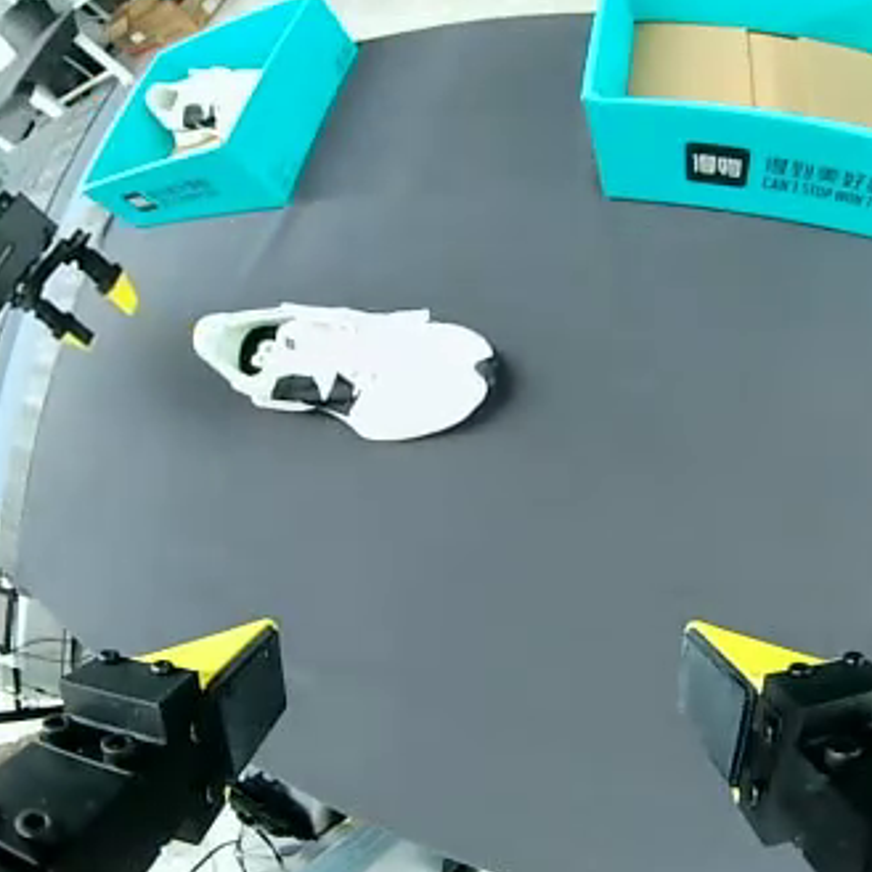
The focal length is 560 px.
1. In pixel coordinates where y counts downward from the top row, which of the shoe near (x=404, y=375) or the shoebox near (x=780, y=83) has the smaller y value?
the shoebox
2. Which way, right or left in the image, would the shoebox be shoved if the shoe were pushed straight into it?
right
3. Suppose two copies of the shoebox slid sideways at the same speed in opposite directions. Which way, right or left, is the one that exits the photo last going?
left
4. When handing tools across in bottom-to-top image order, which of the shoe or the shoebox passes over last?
the shoebox
